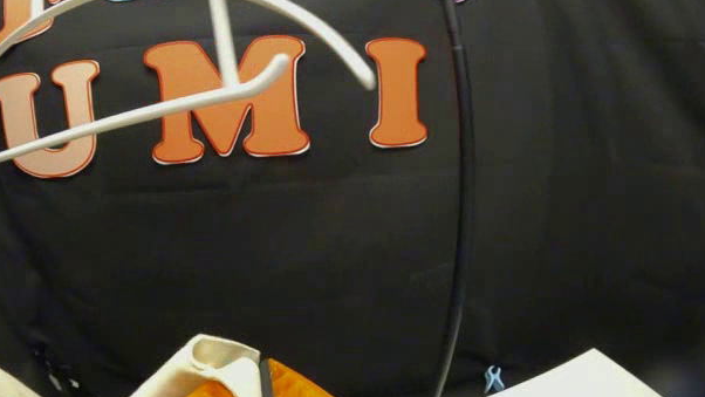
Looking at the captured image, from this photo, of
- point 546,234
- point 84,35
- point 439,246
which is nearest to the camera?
point 84,35

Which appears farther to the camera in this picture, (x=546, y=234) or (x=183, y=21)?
(x=546, y=234)

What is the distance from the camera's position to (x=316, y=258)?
3.405 ft

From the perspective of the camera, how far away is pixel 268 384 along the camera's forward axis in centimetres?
11.9

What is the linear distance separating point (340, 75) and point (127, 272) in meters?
0.855

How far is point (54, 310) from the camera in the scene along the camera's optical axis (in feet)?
2.913

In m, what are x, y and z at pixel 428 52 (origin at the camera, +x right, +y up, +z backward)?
(0.243, 0.470, -1.001)

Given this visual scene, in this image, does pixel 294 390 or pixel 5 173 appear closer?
pixel 294 390

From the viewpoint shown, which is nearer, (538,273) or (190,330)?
(190,330)

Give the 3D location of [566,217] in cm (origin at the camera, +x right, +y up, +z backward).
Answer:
(81.4, -7.8, -123.1)

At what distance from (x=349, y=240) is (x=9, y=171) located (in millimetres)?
1013

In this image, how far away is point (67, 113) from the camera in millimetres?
715

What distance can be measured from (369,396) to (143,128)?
1.315m

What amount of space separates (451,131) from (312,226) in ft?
1.701

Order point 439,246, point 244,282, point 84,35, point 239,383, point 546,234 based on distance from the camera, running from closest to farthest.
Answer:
point 239,383 < point 84,35 < point 244,282 < point 439,246 < point 546,234

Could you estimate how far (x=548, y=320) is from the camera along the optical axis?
1.373 m

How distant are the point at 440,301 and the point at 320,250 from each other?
0.496m

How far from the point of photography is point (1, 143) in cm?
67.9

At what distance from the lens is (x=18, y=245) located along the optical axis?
795 millimetres

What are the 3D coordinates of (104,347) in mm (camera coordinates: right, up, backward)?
(-780, -580, -945)

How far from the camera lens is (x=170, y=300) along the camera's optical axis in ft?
3.133

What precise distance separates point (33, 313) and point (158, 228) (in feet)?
2.096

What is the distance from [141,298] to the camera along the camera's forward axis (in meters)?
0.928
